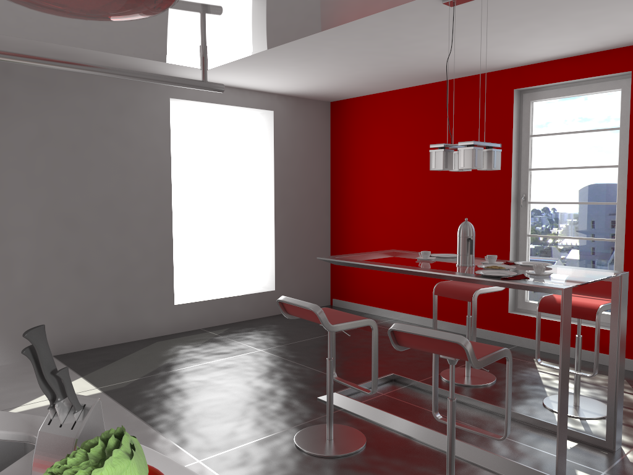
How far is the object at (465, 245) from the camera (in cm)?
329.9
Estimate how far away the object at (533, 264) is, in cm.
329.2
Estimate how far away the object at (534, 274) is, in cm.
292.2
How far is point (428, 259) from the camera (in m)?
3.606
